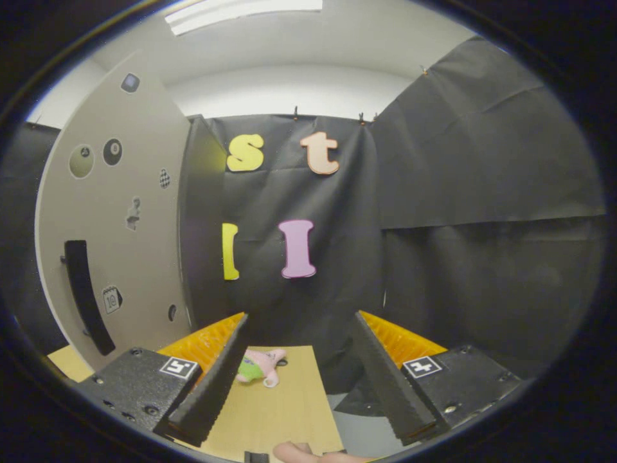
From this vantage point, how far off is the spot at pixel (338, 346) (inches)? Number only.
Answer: 37.2
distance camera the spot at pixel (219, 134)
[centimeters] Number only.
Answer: 97.5
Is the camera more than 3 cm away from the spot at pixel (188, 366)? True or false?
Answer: true
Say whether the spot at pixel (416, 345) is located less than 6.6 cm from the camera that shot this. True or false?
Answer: false
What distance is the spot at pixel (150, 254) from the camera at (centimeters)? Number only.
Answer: 32.8
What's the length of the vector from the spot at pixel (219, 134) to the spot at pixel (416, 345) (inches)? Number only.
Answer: 49.2
